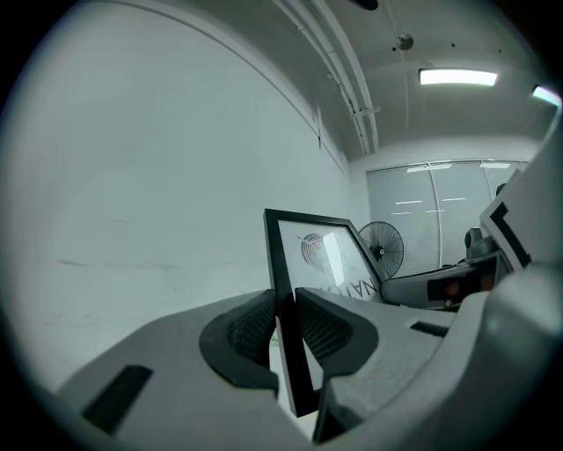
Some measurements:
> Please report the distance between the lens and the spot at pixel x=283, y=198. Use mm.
approx. 703mm
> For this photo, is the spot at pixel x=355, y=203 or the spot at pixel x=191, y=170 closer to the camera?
the spot at pixel x=191, y=170
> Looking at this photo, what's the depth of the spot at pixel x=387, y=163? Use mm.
approx. 1848mm
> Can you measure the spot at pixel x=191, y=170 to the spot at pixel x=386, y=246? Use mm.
approx. 2107mm
